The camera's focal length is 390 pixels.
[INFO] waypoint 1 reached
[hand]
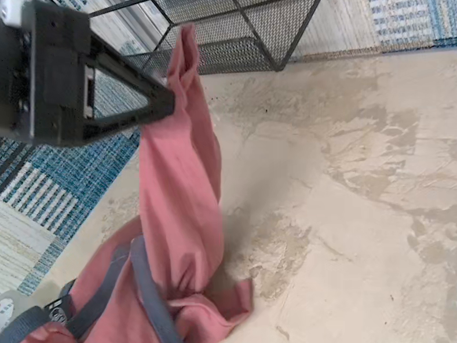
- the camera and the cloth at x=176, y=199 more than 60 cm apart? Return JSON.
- {"answer": false}
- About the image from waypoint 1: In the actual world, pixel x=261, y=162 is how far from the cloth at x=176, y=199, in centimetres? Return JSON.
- {"answer_cm": 18.1}
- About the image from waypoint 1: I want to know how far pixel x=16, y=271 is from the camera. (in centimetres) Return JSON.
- {"answer_cm": 67.8}
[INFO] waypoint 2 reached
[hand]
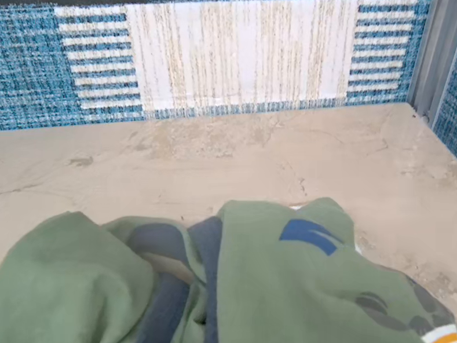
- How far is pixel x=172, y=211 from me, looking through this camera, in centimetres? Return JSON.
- {"answer_cm": 33.6}
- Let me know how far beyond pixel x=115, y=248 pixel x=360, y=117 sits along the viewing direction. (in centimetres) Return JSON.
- {"answer_cm": 24.7}
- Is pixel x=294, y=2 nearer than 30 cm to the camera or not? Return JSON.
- {"answer": false}
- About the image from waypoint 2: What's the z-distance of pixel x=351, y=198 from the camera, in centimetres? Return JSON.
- {"answer_cm": 33.9}
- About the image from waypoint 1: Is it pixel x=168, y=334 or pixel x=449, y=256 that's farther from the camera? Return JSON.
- {"answer": "pixel x=168, y=334"}
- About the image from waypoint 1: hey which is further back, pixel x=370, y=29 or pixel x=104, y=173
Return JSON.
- {"answer": "pixel x=104, y=173"}
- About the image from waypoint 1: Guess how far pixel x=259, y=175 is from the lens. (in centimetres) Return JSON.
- {"answer_cm": 46.2}
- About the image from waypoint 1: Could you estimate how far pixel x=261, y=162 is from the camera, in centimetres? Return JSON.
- {"answer_cm": 47.4}
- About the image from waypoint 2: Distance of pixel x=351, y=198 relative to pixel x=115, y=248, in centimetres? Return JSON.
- {"answer_cm": 21.7}
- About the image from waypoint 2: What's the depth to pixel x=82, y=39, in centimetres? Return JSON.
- {"answer_cm": 44.5}
